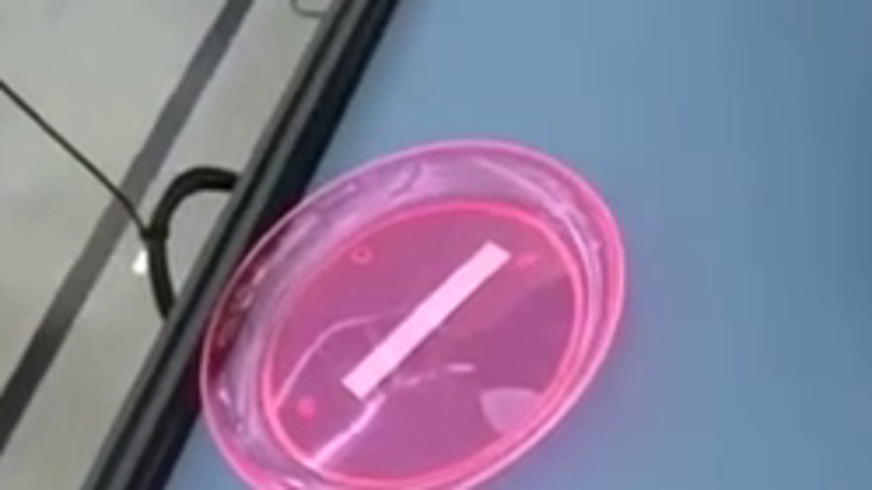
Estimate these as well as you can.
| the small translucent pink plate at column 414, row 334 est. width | 157 mm. |
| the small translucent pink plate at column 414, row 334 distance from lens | 401 mm. |
